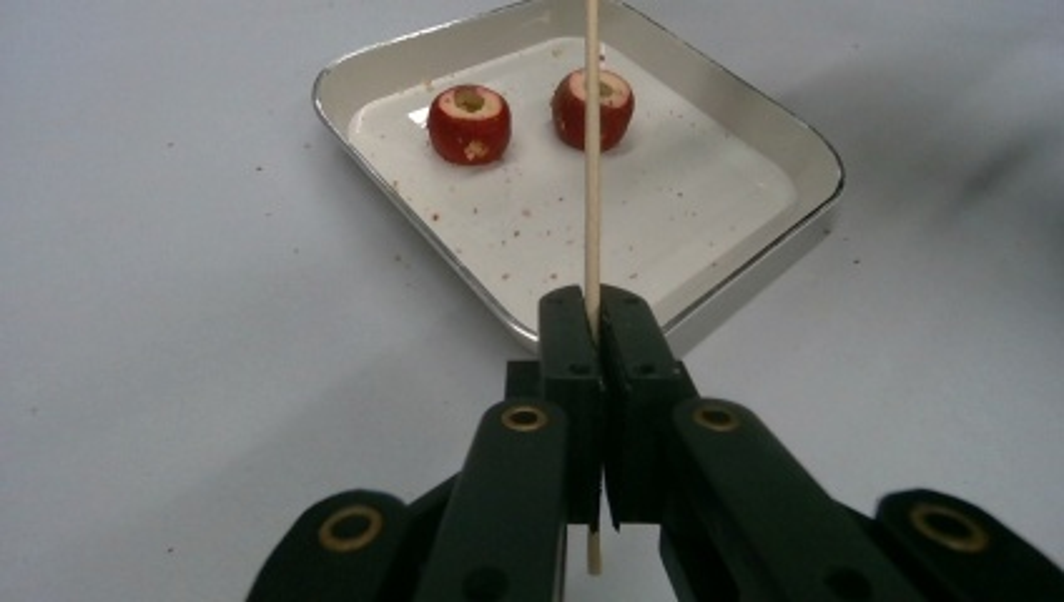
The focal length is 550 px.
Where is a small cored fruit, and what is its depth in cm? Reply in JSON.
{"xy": [470, 109], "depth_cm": 19.2}
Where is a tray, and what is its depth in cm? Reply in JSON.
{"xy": [721, 174], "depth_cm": 20.9}
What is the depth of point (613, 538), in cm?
12.7
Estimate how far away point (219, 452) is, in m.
0.129
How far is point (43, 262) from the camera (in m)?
0.153
